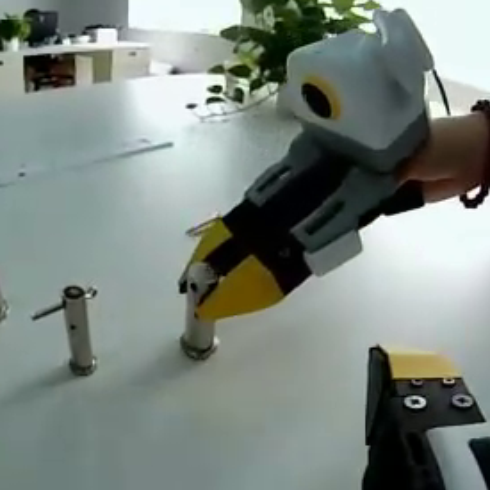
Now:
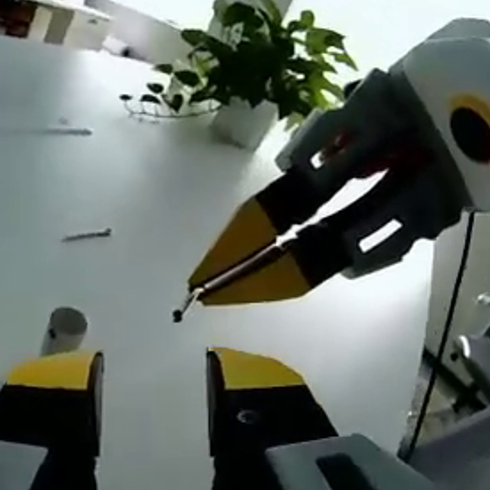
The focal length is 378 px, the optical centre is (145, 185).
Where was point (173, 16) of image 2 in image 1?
[204, 25]
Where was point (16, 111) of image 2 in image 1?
[99, 144]
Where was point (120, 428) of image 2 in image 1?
[277, 370]
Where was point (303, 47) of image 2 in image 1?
[332, 8]
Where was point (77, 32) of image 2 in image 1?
[121, 68]
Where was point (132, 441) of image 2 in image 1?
[291, 378]
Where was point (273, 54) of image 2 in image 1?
[308, 24]
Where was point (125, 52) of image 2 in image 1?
[173, 71]
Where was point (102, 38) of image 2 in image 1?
[147, 65]
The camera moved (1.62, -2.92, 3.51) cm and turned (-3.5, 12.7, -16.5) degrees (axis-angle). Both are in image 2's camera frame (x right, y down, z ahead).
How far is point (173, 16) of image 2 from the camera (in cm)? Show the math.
Match in image 1: (204, 25)
Lens distortion: too large to triangulate
Estimated depth: about 341.5 cm
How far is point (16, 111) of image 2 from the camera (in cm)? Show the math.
Match in image 1: (99, 144)
Lens distortion: too large to triangulate
Estimated depth: about 54.1 cm
